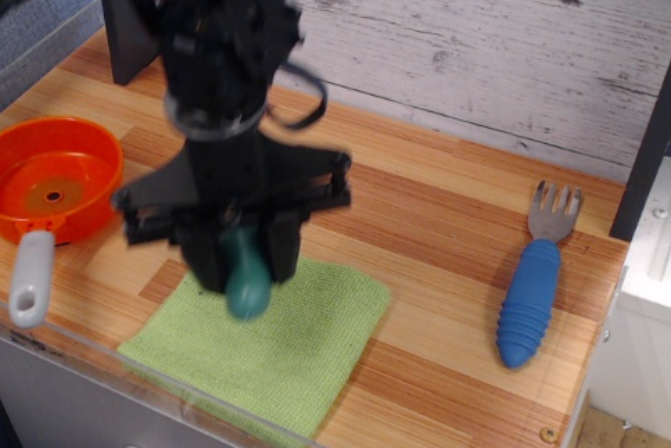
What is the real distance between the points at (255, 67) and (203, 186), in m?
0.067
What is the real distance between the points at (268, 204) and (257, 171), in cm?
3.0
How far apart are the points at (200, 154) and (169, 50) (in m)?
0.047
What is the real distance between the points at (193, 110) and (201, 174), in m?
0.031
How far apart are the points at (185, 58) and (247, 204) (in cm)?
9.0
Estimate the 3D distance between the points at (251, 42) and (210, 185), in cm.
7.6
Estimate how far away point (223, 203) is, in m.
0.352
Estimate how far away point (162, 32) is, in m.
0.295
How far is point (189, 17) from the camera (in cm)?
29.9
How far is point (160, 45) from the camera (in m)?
0.298
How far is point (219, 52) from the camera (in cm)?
28.7
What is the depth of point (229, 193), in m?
0.350
